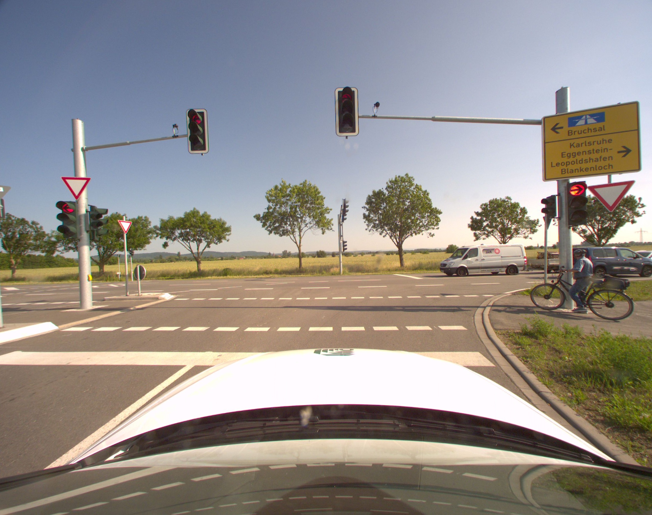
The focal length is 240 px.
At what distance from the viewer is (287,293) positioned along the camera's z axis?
425 inches

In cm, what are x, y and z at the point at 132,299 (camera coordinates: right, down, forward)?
(-778, 170, 957)

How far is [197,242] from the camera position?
3516 cm

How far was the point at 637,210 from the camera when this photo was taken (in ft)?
111

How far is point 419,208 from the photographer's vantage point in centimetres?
2973

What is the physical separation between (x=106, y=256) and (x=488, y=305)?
46240 mm

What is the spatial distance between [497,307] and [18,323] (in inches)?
474

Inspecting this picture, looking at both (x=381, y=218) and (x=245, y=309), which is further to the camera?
(x=381, y=218)

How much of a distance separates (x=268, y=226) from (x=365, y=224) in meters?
13.8

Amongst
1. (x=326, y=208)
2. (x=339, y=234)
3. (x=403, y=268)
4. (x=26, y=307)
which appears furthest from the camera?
(x=403, y=268)

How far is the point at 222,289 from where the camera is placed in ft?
44.3

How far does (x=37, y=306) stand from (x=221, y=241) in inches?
1165

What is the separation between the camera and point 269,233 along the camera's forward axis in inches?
1381

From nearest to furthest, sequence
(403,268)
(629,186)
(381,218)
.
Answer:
1. (629,186)
2. (403,268)
3. (381,218)

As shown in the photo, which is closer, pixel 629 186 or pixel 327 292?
pixel 629 186

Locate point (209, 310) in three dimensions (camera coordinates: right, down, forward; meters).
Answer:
(-3.59, 1.60, 7.21)

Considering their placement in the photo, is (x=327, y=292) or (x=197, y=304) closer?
(x=197, y=304)

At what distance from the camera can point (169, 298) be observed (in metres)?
9.92

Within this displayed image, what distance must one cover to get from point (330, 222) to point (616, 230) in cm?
3890

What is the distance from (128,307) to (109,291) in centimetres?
869

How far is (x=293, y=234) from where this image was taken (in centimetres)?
3295

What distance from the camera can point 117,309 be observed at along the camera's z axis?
299 inches

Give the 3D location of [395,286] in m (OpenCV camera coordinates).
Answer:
(3.40, 1.55, 12.73)
